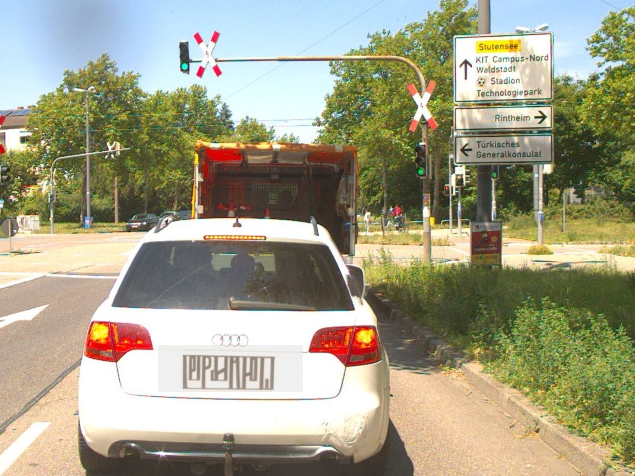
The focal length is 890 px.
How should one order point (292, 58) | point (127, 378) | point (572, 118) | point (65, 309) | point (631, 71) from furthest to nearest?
point (572, 118) → point (631, 71) → point (292, 58) → point (65, 309) → point (127, 378)

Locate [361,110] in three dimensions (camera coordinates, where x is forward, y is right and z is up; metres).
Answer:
(70.89, 3.46, 9.65)

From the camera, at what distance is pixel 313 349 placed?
431 cm

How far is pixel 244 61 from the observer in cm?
2521

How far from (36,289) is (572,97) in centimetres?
5377

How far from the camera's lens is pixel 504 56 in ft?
61.1

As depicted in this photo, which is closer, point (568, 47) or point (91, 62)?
point (568, 47)

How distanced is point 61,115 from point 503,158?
59017mm

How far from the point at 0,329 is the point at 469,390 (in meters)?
6.16

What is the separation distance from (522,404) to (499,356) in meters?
1.50

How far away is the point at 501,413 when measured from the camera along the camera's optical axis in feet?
23.1

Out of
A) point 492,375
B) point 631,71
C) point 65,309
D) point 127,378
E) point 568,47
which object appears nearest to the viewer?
point 127,378

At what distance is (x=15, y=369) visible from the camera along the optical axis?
8226 mm

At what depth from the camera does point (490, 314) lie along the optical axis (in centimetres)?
927

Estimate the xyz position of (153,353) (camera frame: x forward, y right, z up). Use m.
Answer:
(4.32, -0.80, -0.54)

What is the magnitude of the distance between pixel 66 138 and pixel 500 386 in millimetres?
67837

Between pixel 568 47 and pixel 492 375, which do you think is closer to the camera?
pixel 492 375

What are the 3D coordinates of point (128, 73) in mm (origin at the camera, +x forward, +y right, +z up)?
(76612, -16530, 13731)

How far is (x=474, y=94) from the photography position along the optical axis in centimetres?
1873

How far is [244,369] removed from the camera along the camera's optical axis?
4353mm

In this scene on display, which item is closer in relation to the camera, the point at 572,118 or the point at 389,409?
the point at 389,409

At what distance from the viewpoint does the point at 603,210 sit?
61.9 m

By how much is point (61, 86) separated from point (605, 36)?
45338 millimetres
